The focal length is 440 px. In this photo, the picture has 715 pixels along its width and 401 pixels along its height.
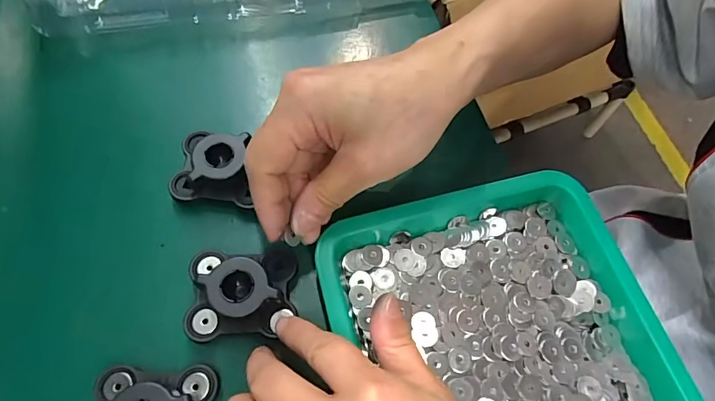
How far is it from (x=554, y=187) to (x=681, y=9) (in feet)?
0.43

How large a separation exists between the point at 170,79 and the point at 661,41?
349 mm

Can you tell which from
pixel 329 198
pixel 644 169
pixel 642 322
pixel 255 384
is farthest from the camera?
pixel 644 169

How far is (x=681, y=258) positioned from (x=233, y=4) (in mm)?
415

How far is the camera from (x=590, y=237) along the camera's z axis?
0.27m

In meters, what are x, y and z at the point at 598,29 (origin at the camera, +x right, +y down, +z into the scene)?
(0.161, -0.114, 0.290)

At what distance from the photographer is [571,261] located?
10.62 inches

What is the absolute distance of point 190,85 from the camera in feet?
1.12

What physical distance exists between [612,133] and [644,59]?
1026 mm

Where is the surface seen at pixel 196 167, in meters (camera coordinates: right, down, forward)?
(-0.095, -0.019, 0.260)

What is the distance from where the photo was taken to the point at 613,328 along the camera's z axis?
0.833ft

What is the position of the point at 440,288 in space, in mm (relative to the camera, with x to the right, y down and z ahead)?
(50, 53, 262)

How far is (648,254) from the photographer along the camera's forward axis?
361 mm

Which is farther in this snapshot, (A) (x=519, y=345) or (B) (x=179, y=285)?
(B) (x=179, y=285)

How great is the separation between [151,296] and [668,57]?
1.302 ft

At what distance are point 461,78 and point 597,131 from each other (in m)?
1.14

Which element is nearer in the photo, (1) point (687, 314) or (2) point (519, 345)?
(2) point (519, 345)

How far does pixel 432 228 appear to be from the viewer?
0.28 metres

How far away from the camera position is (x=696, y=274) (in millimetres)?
345

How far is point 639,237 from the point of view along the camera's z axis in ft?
1.20

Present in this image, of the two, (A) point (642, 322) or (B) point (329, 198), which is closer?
(B) point (329, 198)

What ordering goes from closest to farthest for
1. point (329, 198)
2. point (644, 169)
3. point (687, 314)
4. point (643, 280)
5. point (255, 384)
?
point (255, 384)
point (329, 198)
point (687, 314)
point (643, 280)
point (644, 169)

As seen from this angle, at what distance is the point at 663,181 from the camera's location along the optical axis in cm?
123.4
